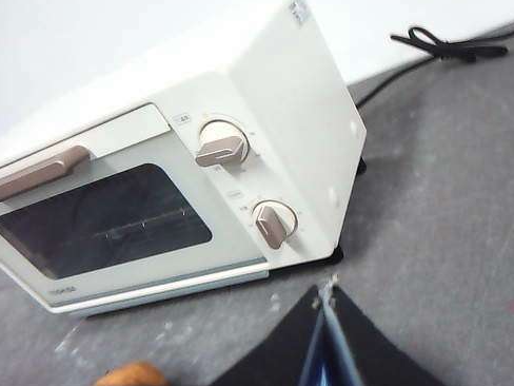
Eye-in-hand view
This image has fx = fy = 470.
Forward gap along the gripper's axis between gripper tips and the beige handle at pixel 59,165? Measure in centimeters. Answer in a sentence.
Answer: In the pointing direction, the distance still to close between the jaws and the beige handle at pixel 59,165 is 23 centimeters.
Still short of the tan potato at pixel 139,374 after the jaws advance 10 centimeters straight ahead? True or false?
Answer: True.
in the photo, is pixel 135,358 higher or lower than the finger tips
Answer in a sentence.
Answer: Pixel 135,358 is lower in the photo.
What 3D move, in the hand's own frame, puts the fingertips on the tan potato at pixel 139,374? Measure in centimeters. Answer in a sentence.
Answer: The TCP reaches the tan potato at pixel 139,374 after a tool-frame translation of 14 centimeters left, 17 centimeters down and 17 centimeters forward.
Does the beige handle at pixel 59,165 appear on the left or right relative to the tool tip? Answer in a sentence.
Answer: From the hand's current position, the beige handle at pixel 59,165 is to the left.
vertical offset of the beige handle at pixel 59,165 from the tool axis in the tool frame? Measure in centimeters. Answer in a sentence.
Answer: The up/down move of the end effector in its own frame that lines it up with the beige handle at pixel 59,165 is 3 centimeters down.
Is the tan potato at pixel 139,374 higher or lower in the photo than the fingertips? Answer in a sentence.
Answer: The tan potato at pixel 139,374 is lower in the photo.
